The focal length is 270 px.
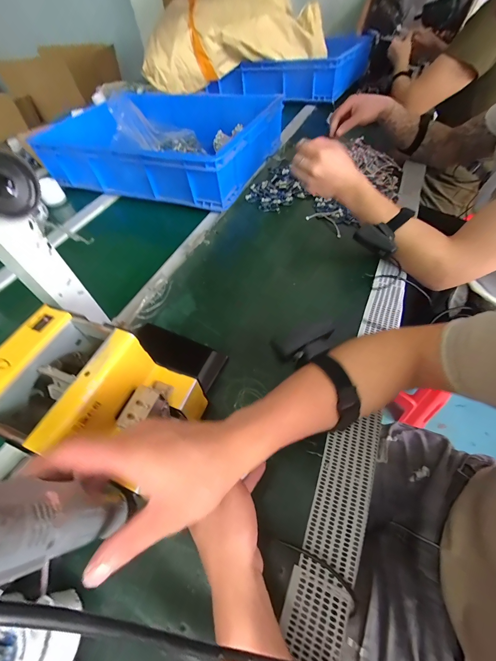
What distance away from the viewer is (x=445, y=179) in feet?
3.01

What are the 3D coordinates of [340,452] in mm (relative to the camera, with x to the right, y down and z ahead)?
(109, 143, 316)

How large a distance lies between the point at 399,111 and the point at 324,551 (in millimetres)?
904

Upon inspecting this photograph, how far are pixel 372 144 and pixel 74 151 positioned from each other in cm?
80.9

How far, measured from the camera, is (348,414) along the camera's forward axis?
0.26 m

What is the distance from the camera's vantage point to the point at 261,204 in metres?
0.65

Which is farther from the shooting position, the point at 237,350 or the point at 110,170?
the point at 110,170

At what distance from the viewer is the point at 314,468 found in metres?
0.32

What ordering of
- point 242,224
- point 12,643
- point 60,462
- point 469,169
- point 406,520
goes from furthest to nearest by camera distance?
1. point 469,169
2. point 242,224
3. point 406,520
4. point 12,643
5. point 60,462

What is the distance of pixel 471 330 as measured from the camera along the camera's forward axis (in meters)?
0.26

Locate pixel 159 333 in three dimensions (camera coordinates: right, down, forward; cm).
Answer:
(-14.6, 0.5, 44.3)

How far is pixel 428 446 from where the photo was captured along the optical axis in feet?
1.50

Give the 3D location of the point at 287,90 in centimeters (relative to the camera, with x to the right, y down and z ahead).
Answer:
(14.8, -90.6, 101.3)

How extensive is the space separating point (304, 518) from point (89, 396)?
25.3 centimetres

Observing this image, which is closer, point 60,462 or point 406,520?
point 60,462

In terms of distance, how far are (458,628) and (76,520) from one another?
0.40 metres

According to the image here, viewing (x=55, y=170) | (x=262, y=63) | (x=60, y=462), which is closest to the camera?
(x=60, y=462)

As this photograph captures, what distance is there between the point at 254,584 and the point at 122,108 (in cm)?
104.6

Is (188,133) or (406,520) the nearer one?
(406,520)

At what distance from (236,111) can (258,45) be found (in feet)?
1.57

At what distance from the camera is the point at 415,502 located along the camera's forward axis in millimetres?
411

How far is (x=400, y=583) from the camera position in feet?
1.16

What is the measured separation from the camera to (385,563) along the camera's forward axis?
1.235ft
